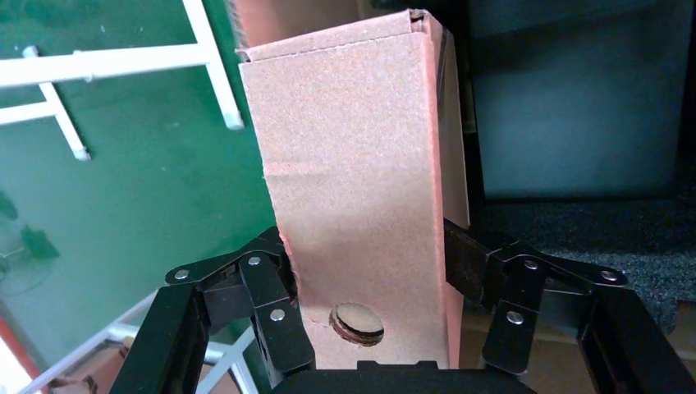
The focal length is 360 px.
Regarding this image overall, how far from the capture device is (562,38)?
28.9cm

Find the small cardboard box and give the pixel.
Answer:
(361, 190)

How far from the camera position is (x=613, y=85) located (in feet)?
0.96

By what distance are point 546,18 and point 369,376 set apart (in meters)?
0.32

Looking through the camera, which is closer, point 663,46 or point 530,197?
point 663,46

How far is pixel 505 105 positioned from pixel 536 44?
0.06 metres

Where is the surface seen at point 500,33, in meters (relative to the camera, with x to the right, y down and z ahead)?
(0.129, -0.143, 0.303)

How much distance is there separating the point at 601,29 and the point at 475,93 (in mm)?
103

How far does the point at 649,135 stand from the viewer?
0.30 meters

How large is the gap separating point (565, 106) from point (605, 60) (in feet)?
0.14

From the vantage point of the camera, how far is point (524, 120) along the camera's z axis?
1.094ft

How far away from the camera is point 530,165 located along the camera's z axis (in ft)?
1.16

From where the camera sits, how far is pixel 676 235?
274mm

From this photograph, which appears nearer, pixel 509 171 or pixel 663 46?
pixel 663 46

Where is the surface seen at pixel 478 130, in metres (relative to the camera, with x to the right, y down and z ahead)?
(0.128, -0.070, 0.354)

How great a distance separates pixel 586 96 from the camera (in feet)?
1.00

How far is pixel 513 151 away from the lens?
0.35 m

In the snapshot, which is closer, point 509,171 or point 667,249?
point 667,249
